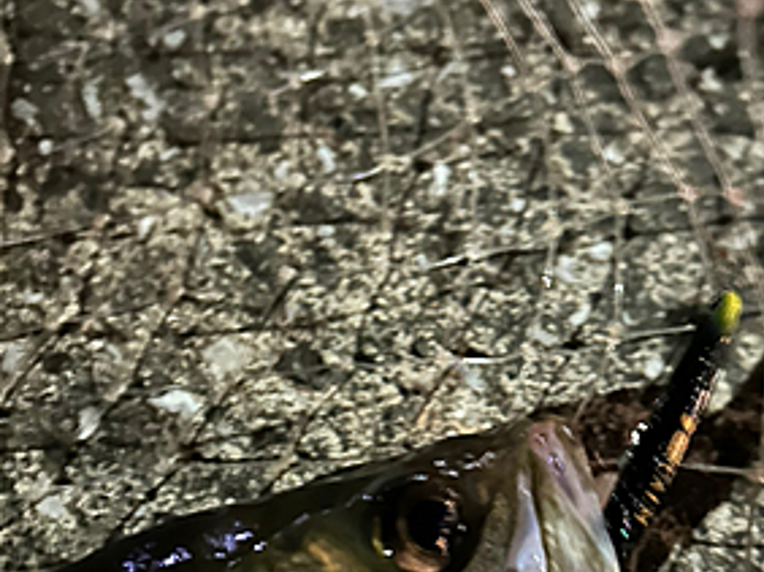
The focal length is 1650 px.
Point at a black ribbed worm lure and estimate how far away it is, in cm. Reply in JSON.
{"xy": [670, 426], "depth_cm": 28.9}
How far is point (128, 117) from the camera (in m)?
0.388
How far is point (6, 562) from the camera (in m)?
0.329
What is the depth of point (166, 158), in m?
0.383
